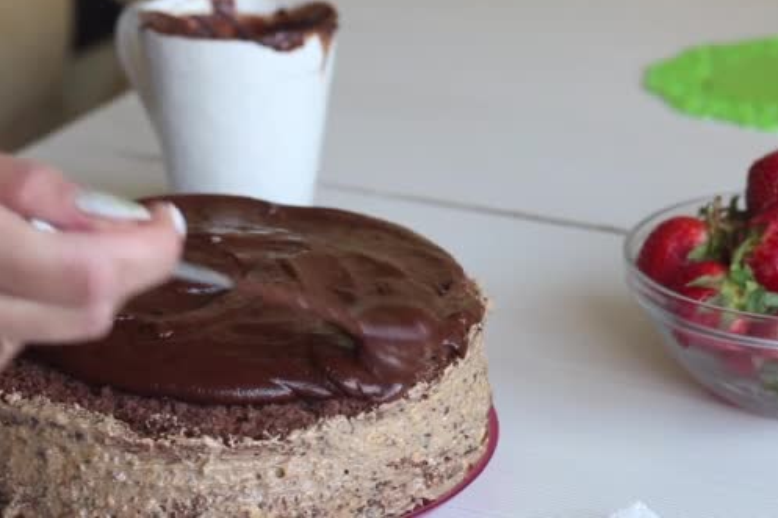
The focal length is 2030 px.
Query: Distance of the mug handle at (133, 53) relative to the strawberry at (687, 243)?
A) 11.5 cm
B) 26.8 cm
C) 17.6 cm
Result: B
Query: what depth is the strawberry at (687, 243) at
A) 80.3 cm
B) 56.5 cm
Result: A
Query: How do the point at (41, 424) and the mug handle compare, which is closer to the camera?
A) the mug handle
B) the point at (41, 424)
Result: B
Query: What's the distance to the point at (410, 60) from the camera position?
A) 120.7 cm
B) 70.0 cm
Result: A
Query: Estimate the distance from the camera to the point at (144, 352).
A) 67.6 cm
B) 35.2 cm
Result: A
